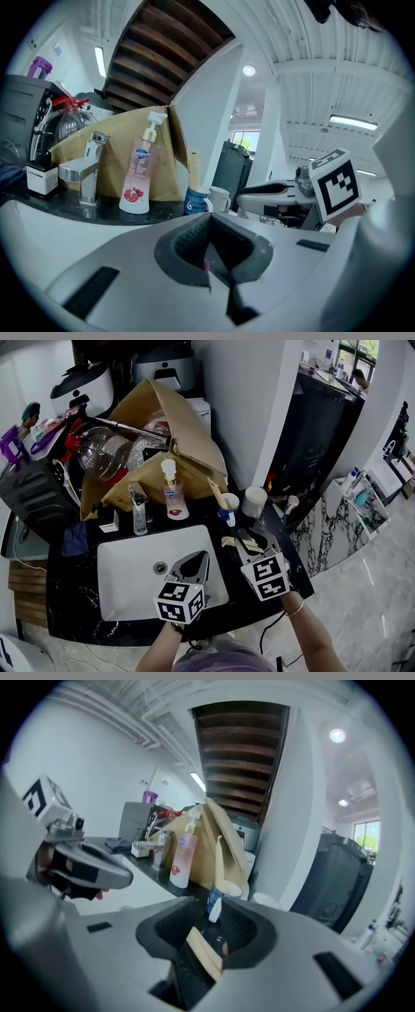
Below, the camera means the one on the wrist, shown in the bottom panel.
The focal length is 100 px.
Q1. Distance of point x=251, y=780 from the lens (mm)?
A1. 1413 mm

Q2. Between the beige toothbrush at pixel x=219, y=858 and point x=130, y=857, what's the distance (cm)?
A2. 42.5 cm

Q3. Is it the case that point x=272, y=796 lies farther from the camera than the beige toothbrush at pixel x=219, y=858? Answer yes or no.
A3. yes

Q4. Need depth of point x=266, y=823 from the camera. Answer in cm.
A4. 167.3 cm

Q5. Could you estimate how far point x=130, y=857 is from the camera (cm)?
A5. 38.5 cm

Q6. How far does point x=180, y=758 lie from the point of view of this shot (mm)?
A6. 1831 mm

